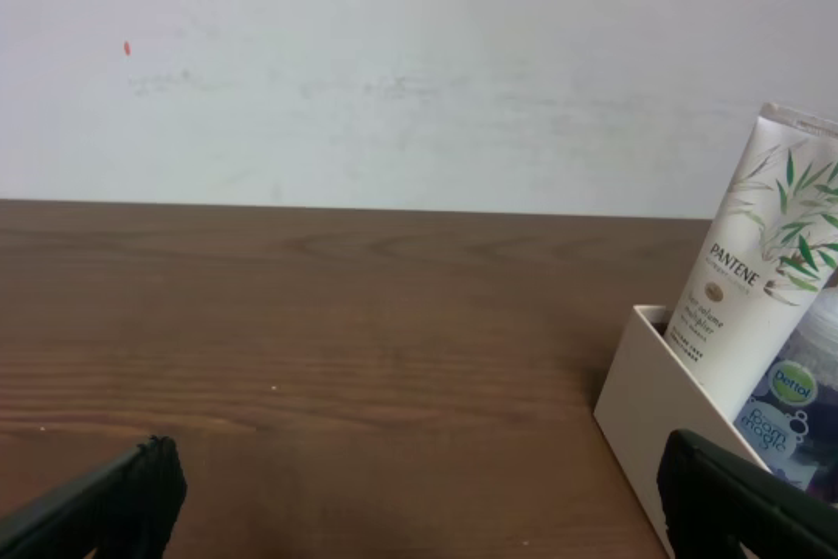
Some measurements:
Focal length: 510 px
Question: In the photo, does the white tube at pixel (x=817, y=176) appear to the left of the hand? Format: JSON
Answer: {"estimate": false}

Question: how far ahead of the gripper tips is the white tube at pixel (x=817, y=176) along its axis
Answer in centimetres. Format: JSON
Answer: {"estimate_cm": 14.0}

